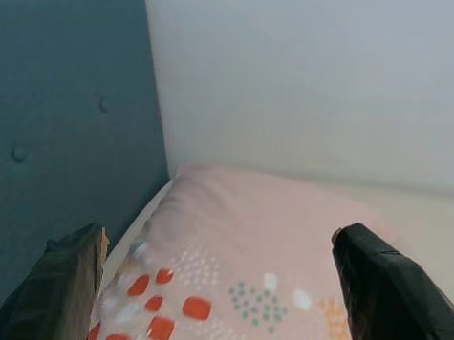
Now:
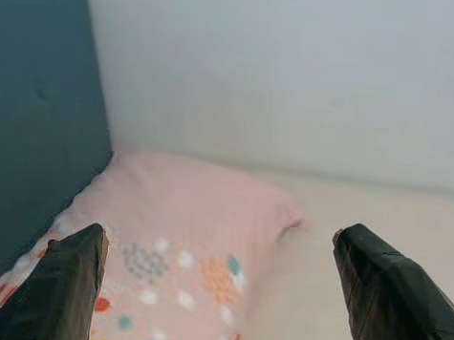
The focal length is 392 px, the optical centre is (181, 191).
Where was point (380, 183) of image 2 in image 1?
out of view
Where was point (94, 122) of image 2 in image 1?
[151, 134]
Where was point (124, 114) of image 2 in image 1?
[181, 124]
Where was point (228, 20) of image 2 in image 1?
[304, 21]
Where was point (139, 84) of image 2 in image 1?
[199, 92]
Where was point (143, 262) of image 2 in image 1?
[256, 304]
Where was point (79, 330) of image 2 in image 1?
on the gripper
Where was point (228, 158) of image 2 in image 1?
[296, 170]
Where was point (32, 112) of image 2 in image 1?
[96, 126]
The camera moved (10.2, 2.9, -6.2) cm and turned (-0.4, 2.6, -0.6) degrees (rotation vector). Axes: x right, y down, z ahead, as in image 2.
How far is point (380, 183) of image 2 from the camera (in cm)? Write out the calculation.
Match in image 1: out of view, so can't triangulate
Estimated depth ~ 85.4 cm
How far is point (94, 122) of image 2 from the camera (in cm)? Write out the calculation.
Match in image 1: (151, 134)
Lens distortion: small
Corrected for the turn = (151, 134) rotated by (0.4, -2.6, 0.6) degrees = (134, 131)
Shift in x = 134 - 94 = 40 px
Pixels from centre = 134 - 181 = -47 px
Depth = (focal length * move right - pixels from centre * move ahead) / shift = (392 * 10.2 - (-47) * (-6.2)) / 40 = (3998.4 - 291.4) / 40 = 3707 / 40 = 92.7 cm
